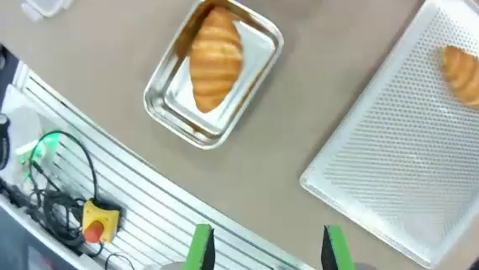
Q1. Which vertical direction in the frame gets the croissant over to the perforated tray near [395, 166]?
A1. Down

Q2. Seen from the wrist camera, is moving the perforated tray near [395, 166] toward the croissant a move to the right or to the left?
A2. Left

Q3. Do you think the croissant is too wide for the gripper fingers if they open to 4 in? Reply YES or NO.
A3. NO

